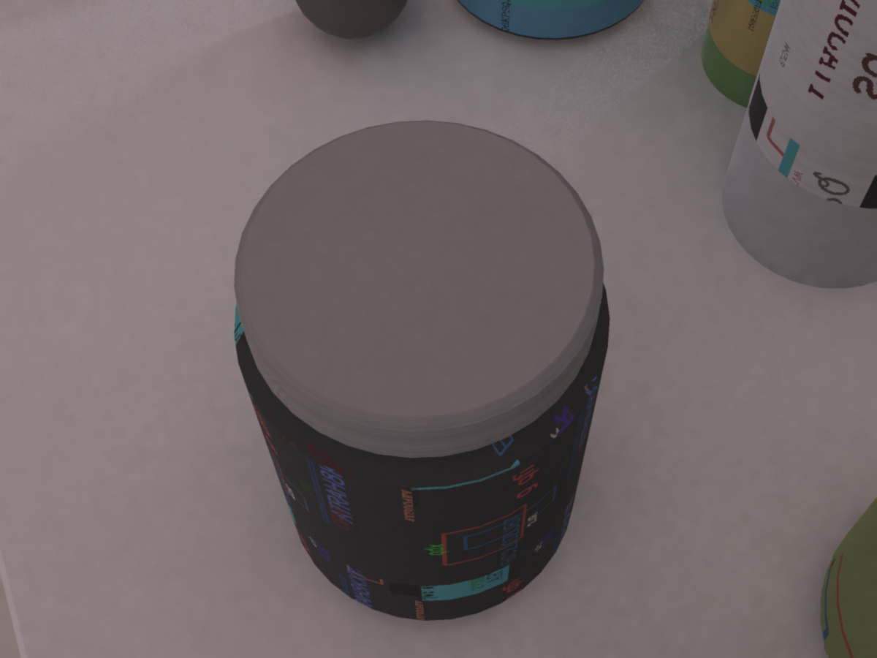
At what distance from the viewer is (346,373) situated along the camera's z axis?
0.207m

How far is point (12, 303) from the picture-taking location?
0.347m

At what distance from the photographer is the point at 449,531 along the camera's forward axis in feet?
0.781

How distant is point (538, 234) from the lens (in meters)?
0.221

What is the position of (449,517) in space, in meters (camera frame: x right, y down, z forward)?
(0.002, 0.037, 0.232)

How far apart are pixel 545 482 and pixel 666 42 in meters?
0.208

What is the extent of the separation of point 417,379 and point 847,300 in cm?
18.5

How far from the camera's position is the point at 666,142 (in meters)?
0.373

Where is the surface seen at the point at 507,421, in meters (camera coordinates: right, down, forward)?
(0.012, 0.016, 0.208)

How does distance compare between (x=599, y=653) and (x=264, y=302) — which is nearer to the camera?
(x=264, y=302)

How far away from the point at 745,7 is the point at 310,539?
0.664 feet

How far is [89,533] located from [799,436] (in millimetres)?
193

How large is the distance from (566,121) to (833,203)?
0.320 feet

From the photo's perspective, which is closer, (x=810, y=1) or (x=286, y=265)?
(x=286, y=265)

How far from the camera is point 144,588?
0.304 metres

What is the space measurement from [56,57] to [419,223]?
0.739 feet

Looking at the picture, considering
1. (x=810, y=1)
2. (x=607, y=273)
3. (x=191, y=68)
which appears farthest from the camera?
(x=191, y=68)

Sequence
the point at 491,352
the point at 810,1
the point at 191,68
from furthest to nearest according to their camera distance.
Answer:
the point at 191,68 → the point at 810,1 → the point at 491,352

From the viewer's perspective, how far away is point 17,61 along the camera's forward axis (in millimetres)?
395

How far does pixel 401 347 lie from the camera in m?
0.209

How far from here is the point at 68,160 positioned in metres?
0.374

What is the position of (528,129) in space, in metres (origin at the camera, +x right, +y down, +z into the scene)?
(0.029, -0.064, 0.377)

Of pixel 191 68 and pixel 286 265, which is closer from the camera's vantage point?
pixel 286 265
